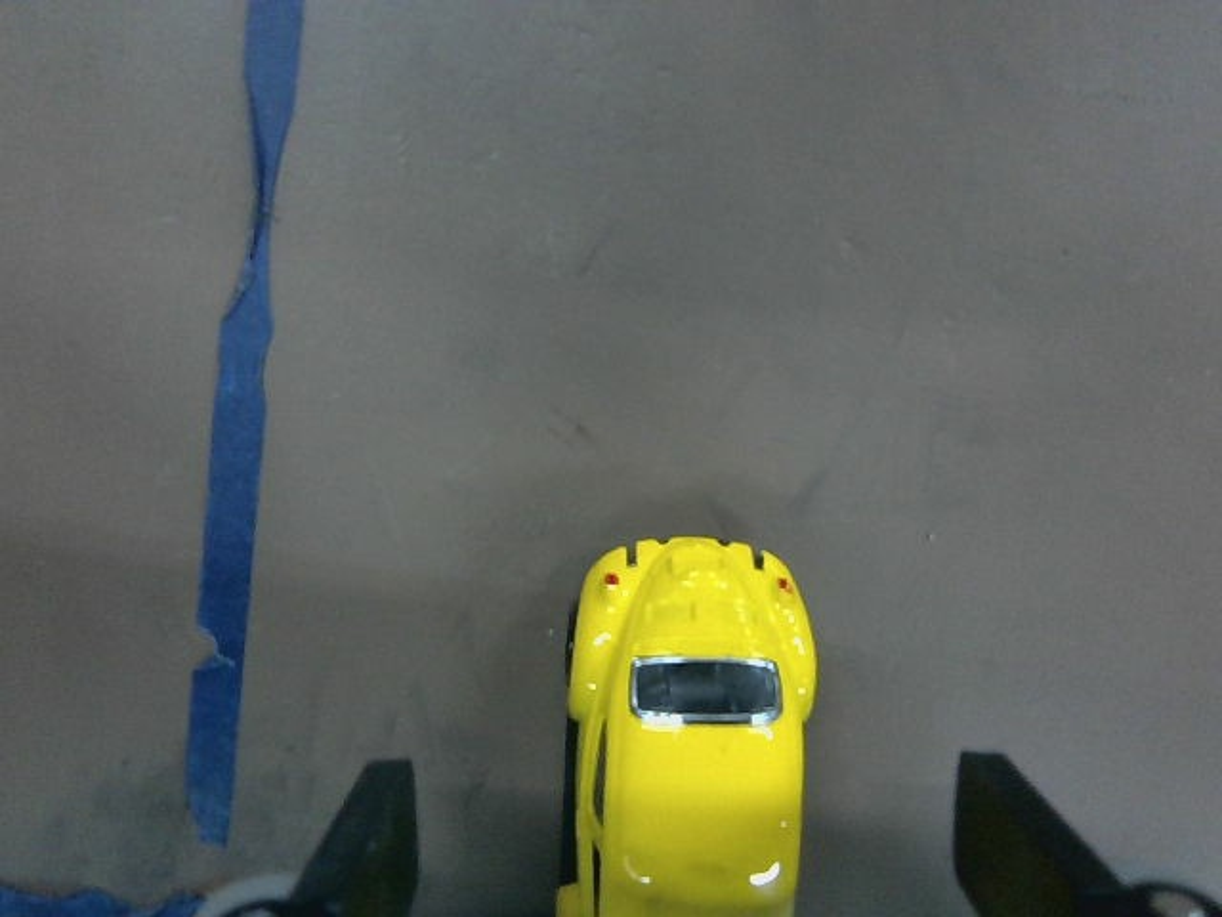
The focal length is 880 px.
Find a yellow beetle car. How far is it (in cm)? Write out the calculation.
Location: (694, 673)
Edges: (573, 723), (802, 735)
Span in pixels = sqrt((802 - 573)^2 + (735 - 723)^2) = 229 px
Physical span ≈ 4.1 cm
Distance from the camera = focal length * physical span / span in pixels = 880 * 4.1 / 229 = 15.8 cm
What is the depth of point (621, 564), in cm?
16.7
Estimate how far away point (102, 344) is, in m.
0.171
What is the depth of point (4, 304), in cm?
16.9
